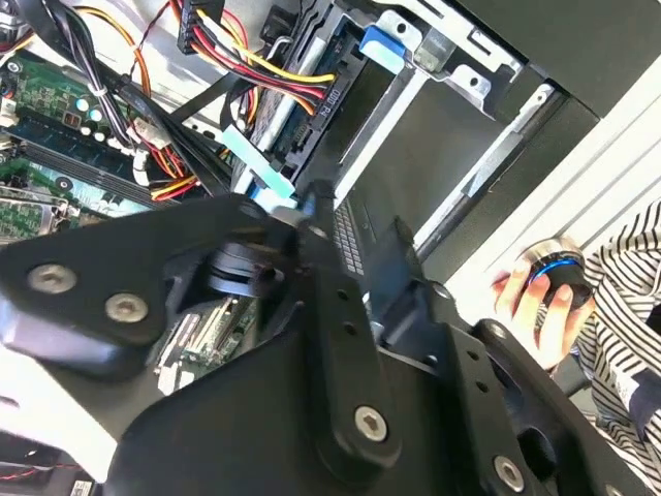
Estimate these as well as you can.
In camera coordinates, the surface at (496, 289) has a depth of 17.7 inches.
Between the surface at (273, 171) and the surface at (128, 68), the lens is nearest to the surface at (273, 171).
The distance from the camera to the surface at (536, 59) is 5.5 inches.
The camera sees the surface at (372, 101) at a depth of 6.4 inches.
Along the camera's viewing axis, the surface at (38, 162) is 11.5 inches out.
The surface at (293, 322) lies at roughly 3.5 inches from the camera.
